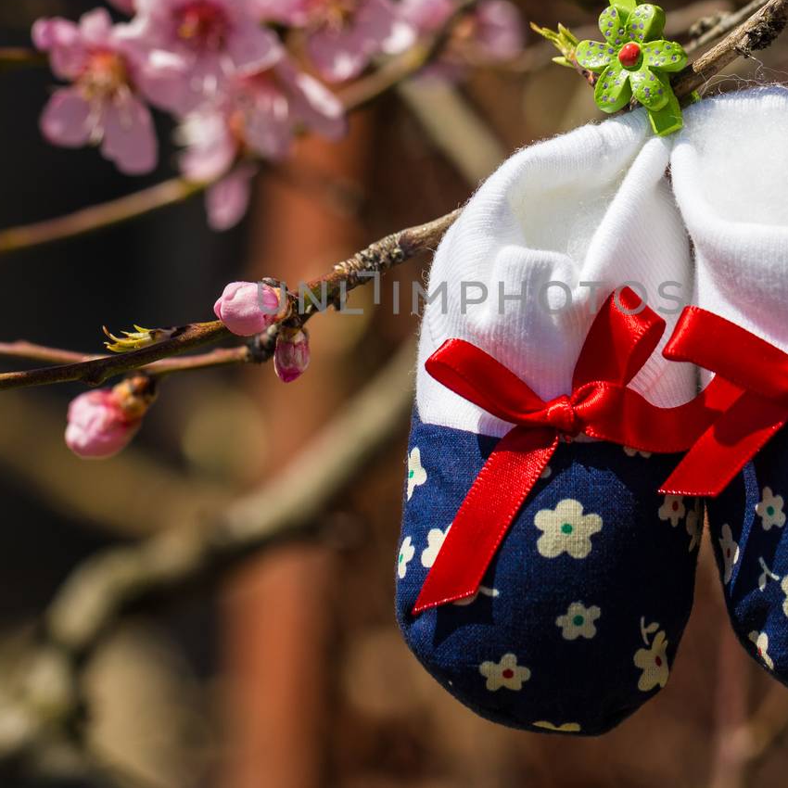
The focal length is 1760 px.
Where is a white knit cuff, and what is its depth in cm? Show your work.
Position in the image: (558, 263)
Endpoints: (422, 417), (667, 142)
Size in pixels = √((667 − 422)² + (417 − 142)²) = 368 px
Real size ≈ 6.1 cm
Depth = focal length × real size ÷ size in pixels = 1760 × 6.1 ÷ 368 = 29.2 cm
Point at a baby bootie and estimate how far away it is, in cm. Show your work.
Position in the image: (552, 438)
Endpoints: (534, 728), (575, 132)
Size in pixels = √((575 − 534)² + (728 − 132)²) = 597 px
Real size ≈ 9.8 cm
Depth = focal length × real size ÷ size in pixels = 1760 × 9.8 ÷ 597 = 28.9 cm
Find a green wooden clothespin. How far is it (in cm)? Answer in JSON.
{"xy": [632, 51], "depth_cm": 29.1}
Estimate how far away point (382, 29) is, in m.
0.39
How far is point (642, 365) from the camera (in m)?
0.29
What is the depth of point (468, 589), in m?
0.29
